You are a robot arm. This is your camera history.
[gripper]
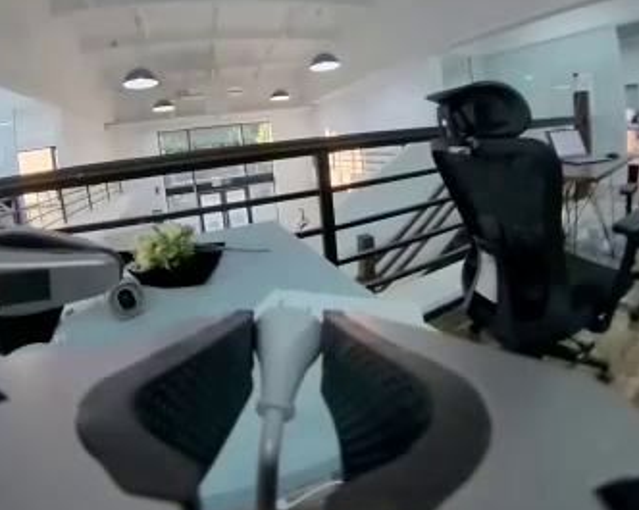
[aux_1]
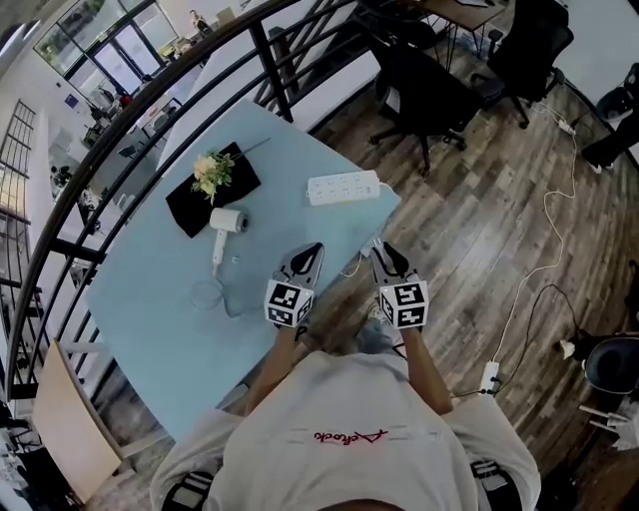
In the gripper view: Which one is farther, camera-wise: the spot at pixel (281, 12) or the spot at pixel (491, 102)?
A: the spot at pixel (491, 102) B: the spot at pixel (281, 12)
B: the spot at pixel (281, 12)

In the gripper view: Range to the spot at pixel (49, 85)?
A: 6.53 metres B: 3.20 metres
B: 3.20 metres

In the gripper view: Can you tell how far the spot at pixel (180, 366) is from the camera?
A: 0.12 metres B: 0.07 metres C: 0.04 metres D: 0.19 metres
B: 0.07 metres

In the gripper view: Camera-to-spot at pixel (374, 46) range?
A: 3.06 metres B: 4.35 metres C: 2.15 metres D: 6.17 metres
B: 4.35 metres

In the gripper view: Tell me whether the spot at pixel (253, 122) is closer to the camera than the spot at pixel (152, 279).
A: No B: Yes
A: No

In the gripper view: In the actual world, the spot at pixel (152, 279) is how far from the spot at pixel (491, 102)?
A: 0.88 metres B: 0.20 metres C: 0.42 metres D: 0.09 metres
A: 0.88 metres

